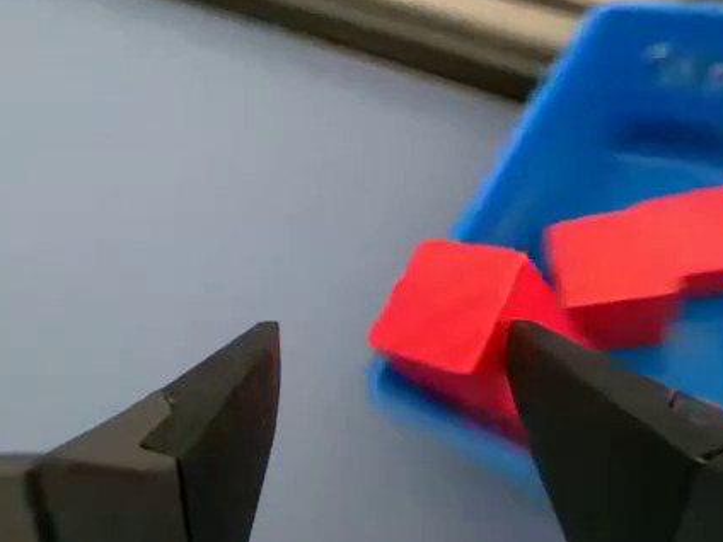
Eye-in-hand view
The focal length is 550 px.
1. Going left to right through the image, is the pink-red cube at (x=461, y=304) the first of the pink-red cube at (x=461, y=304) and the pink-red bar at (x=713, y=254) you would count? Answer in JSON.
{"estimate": "yes"}
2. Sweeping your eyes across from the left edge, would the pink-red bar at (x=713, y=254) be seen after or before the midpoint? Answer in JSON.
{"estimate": "after"}
